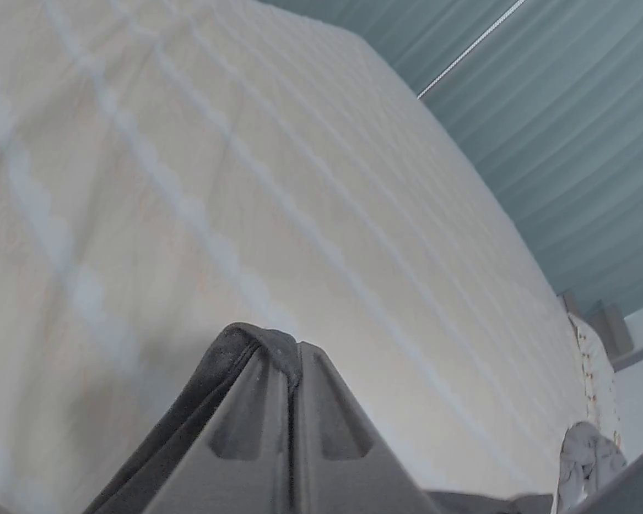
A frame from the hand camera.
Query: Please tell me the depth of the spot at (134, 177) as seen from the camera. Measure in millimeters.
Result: 140 mm
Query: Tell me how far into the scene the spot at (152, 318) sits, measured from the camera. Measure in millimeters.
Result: 124 mm
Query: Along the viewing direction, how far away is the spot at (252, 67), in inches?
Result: 10.9 in
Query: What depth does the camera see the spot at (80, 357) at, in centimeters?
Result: 9.6 cm
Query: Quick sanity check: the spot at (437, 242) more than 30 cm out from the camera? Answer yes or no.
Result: yes
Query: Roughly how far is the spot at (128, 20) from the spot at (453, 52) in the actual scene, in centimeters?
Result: 129.2 cm
